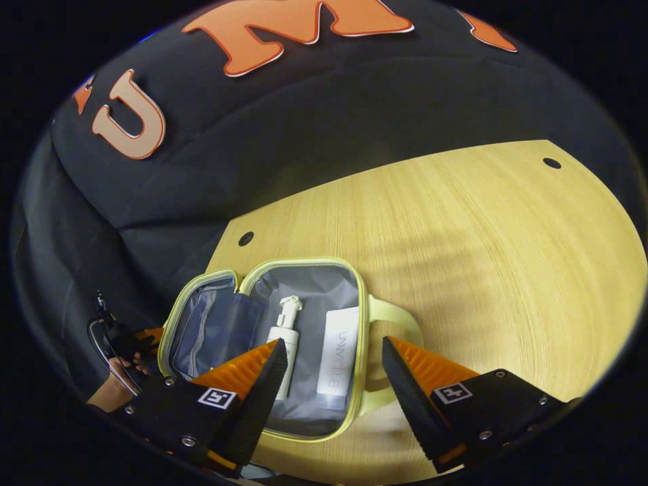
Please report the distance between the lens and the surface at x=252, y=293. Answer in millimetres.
I'd say 336 mm.

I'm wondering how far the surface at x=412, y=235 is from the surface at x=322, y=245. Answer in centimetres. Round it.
It's about 17 cm.

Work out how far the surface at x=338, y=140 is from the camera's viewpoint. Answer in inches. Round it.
I'd estimate 17 in.

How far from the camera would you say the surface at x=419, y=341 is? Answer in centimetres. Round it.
About 22 cm.

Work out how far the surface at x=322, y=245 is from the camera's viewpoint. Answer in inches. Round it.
Maybe 17 in.

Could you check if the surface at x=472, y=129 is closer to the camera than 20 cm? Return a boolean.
False

